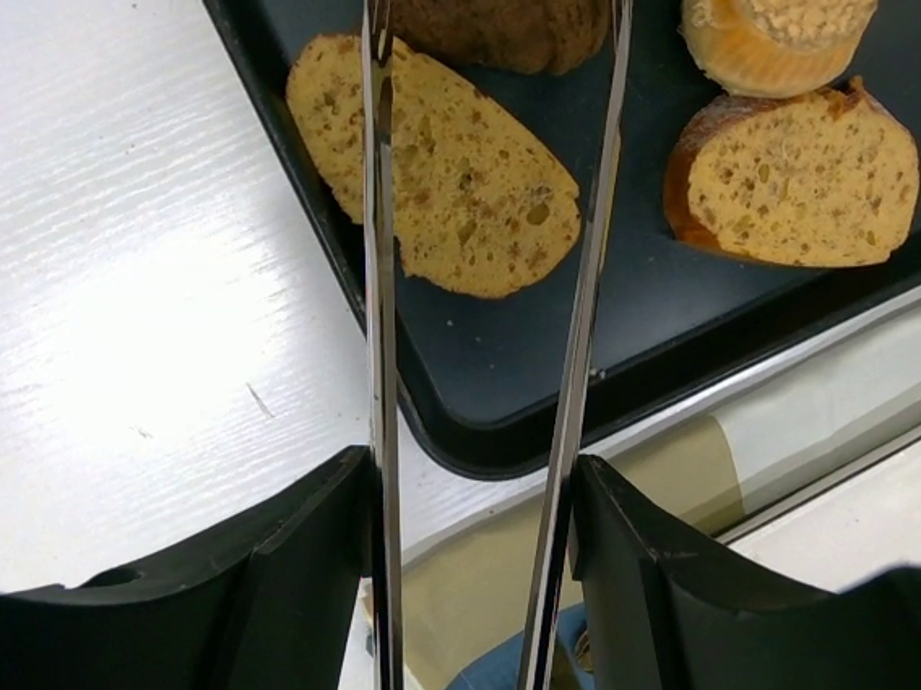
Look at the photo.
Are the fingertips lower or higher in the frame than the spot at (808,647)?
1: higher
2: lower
1
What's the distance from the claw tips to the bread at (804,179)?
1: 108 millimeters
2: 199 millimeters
2
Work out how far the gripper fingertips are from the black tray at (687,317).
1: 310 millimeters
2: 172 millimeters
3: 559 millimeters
2
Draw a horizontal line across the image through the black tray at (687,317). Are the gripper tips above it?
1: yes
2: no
2
